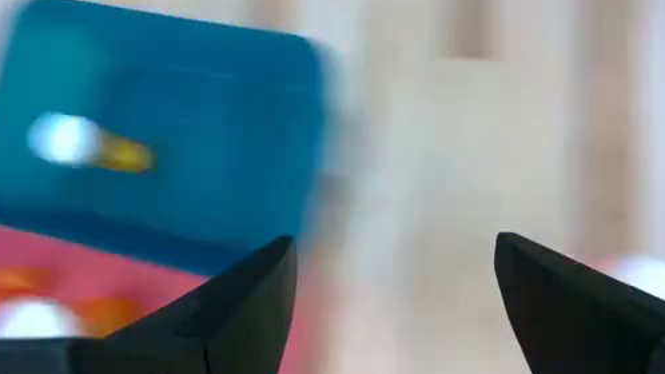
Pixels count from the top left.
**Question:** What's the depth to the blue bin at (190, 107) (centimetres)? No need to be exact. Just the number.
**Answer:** 29

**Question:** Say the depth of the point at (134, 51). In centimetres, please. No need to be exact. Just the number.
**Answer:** 29

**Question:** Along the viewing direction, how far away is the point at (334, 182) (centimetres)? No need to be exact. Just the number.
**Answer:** 27

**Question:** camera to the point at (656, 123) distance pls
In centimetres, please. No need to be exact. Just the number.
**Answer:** 25

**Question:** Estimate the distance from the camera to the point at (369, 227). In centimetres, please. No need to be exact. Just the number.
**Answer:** 27

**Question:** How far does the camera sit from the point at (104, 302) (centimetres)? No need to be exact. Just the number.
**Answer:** 28

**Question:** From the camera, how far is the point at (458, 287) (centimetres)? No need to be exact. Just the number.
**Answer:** 25

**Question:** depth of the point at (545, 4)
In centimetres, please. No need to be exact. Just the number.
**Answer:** 26

